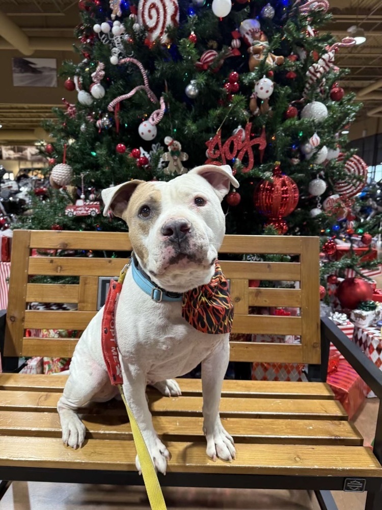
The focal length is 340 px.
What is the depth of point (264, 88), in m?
1.767
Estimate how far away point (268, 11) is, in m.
1.913
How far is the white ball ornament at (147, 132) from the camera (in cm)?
184.9
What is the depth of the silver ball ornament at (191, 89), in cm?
179.1
